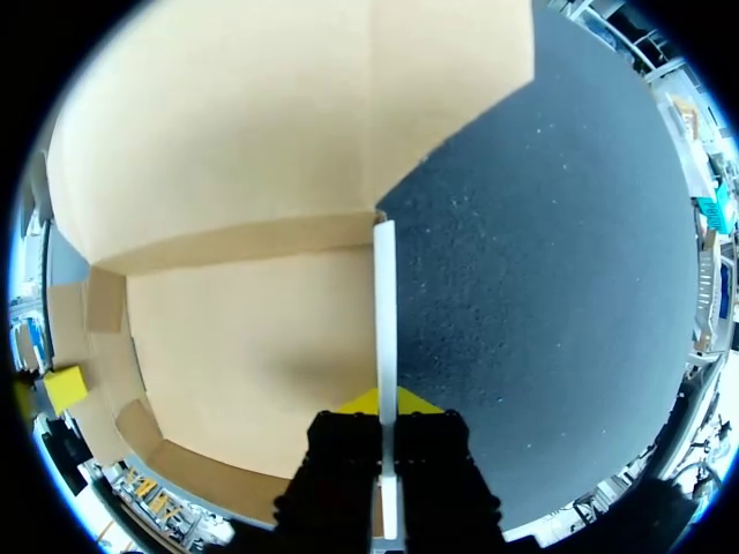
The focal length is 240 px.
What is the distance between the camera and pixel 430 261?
10.5 cm

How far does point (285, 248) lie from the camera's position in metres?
0.100

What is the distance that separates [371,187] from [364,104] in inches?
2.03

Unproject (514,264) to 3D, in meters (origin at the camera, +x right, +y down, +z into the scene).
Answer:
(0.063, -0.015, 0.106)

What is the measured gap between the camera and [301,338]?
106 mm

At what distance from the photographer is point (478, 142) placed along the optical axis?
0.328 feet

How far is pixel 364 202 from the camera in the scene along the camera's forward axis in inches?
3.84

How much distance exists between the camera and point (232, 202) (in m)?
0.096

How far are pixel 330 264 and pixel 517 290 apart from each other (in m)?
0.090

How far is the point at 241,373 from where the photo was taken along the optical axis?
0.356 feet

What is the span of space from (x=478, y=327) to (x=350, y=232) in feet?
0.239

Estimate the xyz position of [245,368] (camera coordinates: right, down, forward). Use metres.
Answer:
(-0.074, 0.038, 0.108)

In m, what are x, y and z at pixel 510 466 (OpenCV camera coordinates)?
(0.087, 0.119, 0.120)

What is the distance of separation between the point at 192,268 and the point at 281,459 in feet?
0.402

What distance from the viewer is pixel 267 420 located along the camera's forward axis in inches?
4.38

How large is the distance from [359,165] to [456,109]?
0.066 m

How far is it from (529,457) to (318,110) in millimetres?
253

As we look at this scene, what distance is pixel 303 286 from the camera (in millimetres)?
100
